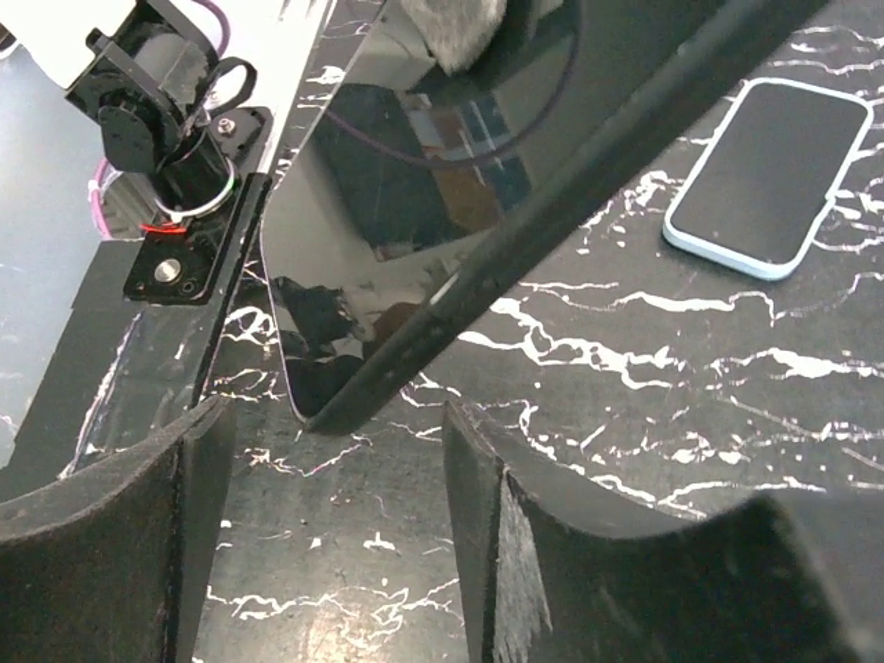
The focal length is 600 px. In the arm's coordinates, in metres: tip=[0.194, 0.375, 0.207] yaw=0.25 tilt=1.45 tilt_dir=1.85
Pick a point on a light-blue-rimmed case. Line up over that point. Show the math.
Light-blue-rimmed case: pixel (700, 247)
Going straight down, the gripper lands at: (335, 408)
Gap right in the image: about 0.178 m
Gap up in the image: about 0.166 m
Image right, in the arm's axes = (cos(yaw), sin(yaw)) = (cos(0.25), sin(0.25)) = (0.969, 0.247)
Image up, in the arm's axes = (-sin(yaw), cos(yaw)) = (-0.247, 0.969)
Move = gap right * image right + gap up * image up = 0.178 * (0.969, 0.247) + 0.166 * (-0.247, 0.969) = (0.131, 0.205) m
New position = tip + move = (0.194, 0.375) + (0.131, 0.205) = (0.325, 0.580) m
Length of the move = sqrt(0.131^2 + 0.205^2) = 0.243 m
Lined up already (within 0.02 m)? 0.243 >= 0.02, so no
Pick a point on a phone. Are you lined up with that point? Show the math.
Phone: pixel (750, 207)
Going straight down, the gripper lands at: (335, 408)
Gap right in the image: about 0.211 m
Gap up in the image: about 0.188 m
Image right, in the arm's axes = (cos(yaw), sin(yaw)) = (cos(0.25), sin(0.25)) = (0.969, 0.247)
Image up, in the arm's axes = (-sin(yaw), cos(yaw)) = (-0.247, 0.969)
Move = gap right * image right + gap up * image up = 0.211 * (0.969, 0.247) + 0.188 * (-0.247, 0.969) = (0.158, 0.234) m
New position = tip + move = (0.194, 0.375) + (0.158, 0.234) = (0.352, 0.609) m
Length of the move = sqrt(0.158^2 + 0.234^2) = 0.282 m
Lined up (within 0.02 m)? 0.282 >= 0.02, so no
